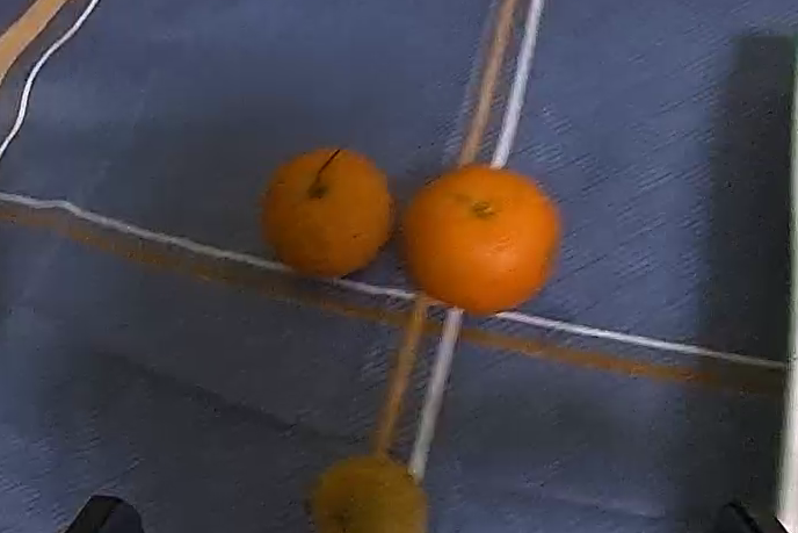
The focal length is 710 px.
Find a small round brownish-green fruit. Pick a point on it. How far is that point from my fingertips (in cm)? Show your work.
Where the fingertips would meet: at (427, 499), depth ≈ 12.9 cm
Small round brownish-green fruit: at (363, 504), depth ≈ 15.1 cm
Forward = object depth − fingertip depth = 15.1 − 12.9 = 2.2 cm
Right of the fingertips ≈ -1.4 cm
Down from the fingertips ≈ 0.7 cm
Total distance = √(forward² + right² + down²) = √(2.2² + (-1.4)² + 0.7²) = 2.7 cm
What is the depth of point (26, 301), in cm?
21.4
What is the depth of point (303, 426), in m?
0.18
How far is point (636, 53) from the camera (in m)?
0.22
